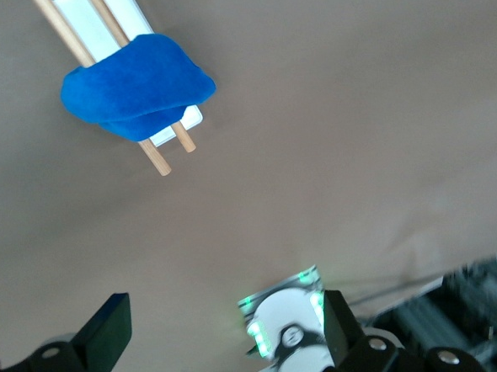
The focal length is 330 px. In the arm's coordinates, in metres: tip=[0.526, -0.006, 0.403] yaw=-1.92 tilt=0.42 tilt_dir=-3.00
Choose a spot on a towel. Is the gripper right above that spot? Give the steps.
Towel: pixel (137, 89)
Spot straight below the gripper: (189, 106)
Error right in the picture ~ -0.059 m
Error up in the picture ~ 0.055 m
Picture right, in the arm's axes = (cos(yaw), sin(yaw)) = (cos(-1.92), sin(-1.92)) = (-0.342, -0.940)
Picture up, in the arm's axes = (-sin(yaw), cos(yaw)) = (0.940, -0.342)
Move = error right * picture right + error up * picture up = -0.059 * (-0.342, -0.940) + 0.055 * (0.940, -0.342) = (0.072, 0.037) m
New position = tip + move = (0.526, -0.006) + (0.072, 0.037) = (0.598, 0.031) m
Length of the move = sqrt(0.072**2 + 0.037**2) = 0.081 m
Lined up (within 0.02 m)? 0.081 >= 0.02, so no
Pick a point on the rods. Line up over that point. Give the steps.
Rods: pixel (54, 14)
Spot straight below the gripper: (189, 106)
Error right in the picture ~ -0.126 m
Error up in the picture ~ 0.133 m
Picture right, in the arm's axes = (cos(yaw), sin(yaw)) = (cos(-1.92), sin(-1.92)) = (-0.342, -0.940)
Picture up, in the arm's axes = (-sin(yaw), cos(yaw)) = (0.940, -0.342)
Move = error right * picture right + error up * picture up = -0.126 * (-0.342, -0.940) + 0.133 * (0.940, -0.342) = (0.168, 0.073) m
New position = tip + move = (0.526, -0.006) + (0.168, 0.073) = (0.694, 0.067) m
Length of the move = sqrt(0.168**2 + 0.073**2) = 0.183 m
Lined up before the move (within 0.02 m)? 0.183 >= 0.02, so no
